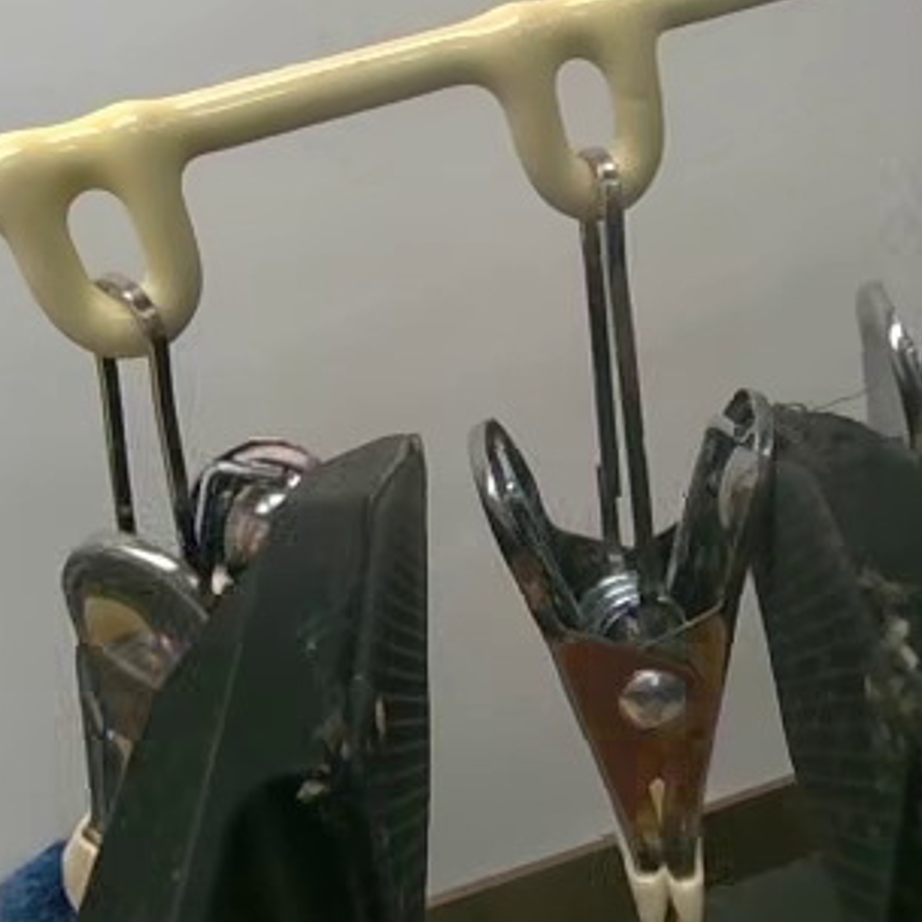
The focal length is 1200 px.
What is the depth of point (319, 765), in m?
0.065
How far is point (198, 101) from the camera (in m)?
0.103
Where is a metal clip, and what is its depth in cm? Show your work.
Location: (635, 614)
Endpoints: (496, 538), (745, 574)
Apparent size = √((745 − 496)² + (574 − 538)²) = 252 px
Physical size ≈ 2.3 cm
Distance = focal length × physical size ÷ apparent size = 1200 × 2.3 ÷ 252 = 11.0 cm
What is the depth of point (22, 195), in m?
0.097
